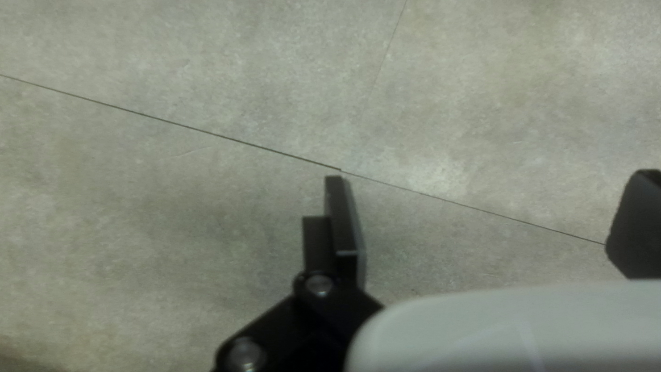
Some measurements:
The camera is separated from the surface at x=118, y=337 by 12.6 inches.
The distance from the camera to the surface at x=117, y=36 comes out to 9.2 inches.
The estimated depth of the surface at x=153, y=25 from the camera is 9.2 inches.
The camera sees the surface at x=106, y=271 at a depth of 11.6 inches.
From the lens, the surface at x=168, y=288 is about 12.0 inches away.
In camera coordinates, the surface at x=48, y=256 has a depth of 11.3 inches.
